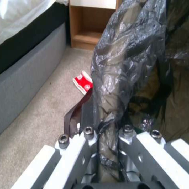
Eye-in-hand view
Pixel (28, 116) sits 64.7 cm from the camera.
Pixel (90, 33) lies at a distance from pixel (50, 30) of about 48.4 cm.
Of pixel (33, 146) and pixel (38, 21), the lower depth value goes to pixel (33, 146).
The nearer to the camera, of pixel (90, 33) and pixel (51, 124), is pixel (51, 124).
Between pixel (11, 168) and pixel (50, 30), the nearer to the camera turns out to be pixel (11, 168).
